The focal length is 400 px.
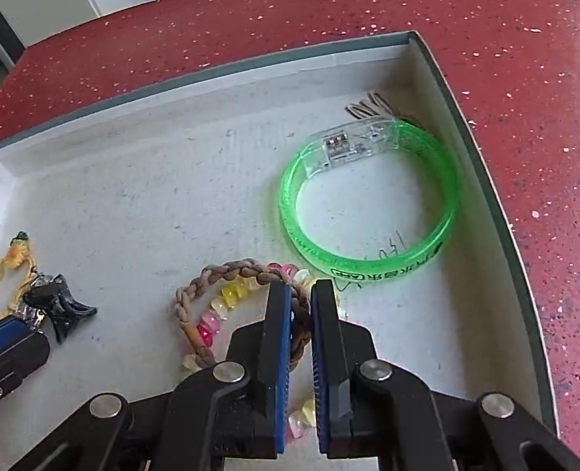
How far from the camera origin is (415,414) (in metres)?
0.065

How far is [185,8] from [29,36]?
78.9 cm

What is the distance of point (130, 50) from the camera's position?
0.299 metres

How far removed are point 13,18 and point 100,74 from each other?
78.5cm

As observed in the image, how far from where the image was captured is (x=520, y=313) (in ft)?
0.360

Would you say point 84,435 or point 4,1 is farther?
point 4,1

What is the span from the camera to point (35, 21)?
732 millimetres

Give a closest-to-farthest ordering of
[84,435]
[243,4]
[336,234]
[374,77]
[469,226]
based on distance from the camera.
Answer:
[84,435], [469,226], [336,234], [374,77], [243,4]

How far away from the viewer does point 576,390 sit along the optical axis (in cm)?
11.7

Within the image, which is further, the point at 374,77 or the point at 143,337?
the point at 374,77

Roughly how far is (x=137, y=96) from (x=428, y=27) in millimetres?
191

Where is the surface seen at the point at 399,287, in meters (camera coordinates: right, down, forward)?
(0.043, 0.021, 0.151)

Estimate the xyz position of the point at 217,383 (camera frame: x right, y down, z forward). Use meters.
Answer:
(-0.015, 0.031, 0.078)

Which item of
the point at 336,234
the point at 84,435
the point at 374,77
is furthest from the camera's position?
the point at 374,77

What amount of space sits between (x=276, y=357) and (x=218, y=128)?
6.26 inches

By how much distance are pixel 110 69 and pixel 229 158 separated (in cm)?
17.9

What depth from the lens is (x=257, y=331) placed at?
0.328 ft

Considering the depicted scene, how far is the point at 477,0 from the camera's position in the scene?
0.234 metres

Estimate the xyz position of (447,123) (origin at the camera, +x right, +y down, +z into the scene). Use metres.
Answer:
(0.067, -0.046, 0.155)

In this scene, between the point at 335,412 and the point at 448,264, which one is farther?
the point at 448,264

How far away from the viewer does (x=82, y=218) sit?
0.208 m

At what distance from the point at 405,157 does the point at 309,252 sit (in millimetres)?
68

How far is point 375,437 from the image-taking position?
68 mm
